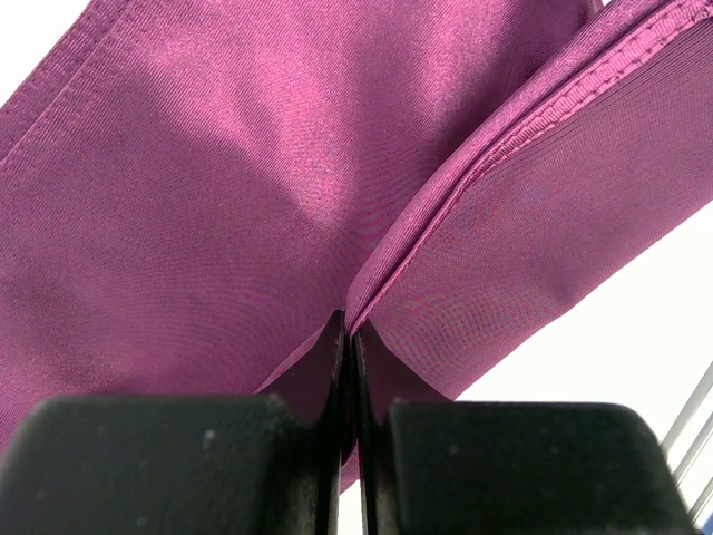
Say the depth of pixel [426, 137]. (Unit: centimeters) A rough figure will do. Close to 13cm.
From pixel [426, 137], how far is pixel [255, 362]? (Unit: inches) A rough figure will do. My estimate is 4in.
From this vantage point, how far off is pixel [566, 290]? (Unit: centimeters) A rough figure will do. About 15cm.
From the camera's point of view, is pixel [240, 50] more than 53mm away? Yes
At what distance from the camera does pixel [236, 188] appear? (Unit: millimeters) The depth is 130mm.
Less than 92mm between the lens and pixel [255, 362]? No
